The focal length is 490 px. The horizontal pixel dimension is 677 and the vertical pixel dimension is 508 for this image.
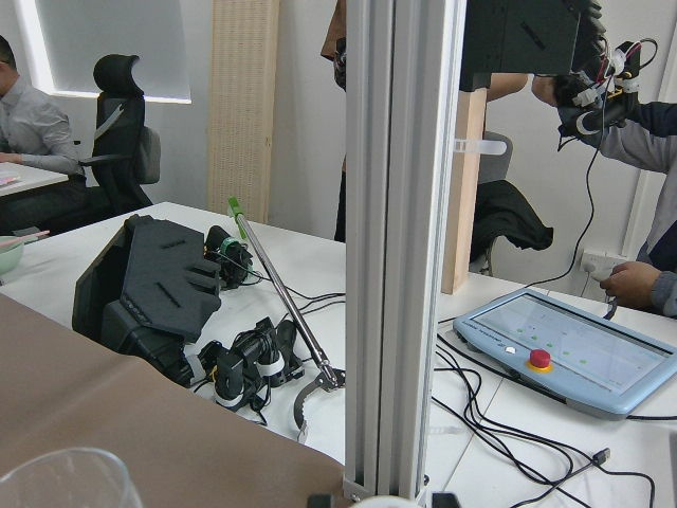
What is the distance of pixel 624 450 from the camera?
2.007 ft

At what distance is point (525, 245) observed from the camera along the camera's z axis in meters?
1.881

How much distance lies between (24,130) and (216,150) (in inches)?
34.43

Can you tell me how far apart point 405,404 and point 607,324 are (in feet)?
2.022

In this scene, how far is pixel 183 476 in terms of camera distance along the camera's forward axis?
1.501 ft

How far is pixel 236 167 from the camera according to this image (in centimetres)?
261.9

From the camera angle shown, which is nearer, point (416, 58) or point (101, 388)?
point (416, 58)

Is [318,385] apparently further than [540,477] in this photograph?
Yes

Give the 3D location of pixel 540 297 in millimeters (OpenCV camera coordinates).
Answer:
(374, 85, 914)

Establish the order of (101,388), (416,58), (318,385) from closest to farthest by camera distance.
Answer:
(416,58) < (101,388) < (318,385)

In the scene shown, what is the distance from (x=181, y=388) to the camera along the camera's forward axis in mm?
573

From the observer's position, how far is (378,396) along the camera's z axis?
1.215ft

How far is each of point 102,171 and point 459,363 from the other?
2299 mm

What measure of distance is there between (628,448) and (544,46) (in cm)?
58.4

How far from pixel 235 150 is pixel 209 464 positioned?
2.296m

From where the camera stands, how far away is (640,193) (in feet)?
6.375

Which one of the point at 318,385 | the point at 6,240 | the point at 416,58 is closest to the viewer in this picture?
the point at 416,58

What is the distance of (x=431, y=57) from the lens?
26.7 cm

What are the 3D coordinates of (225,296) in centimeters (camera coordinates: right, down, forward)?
(-23.1, 9.0, 99.0)

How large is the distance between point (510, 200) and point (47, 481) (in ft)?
6.034

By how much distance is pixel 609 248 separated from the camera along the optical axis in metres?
2.076

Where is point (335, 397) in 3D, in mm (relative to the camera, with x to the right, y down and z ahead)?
(-6, 209, 704)

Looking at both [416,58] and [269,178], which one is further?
[269,178]
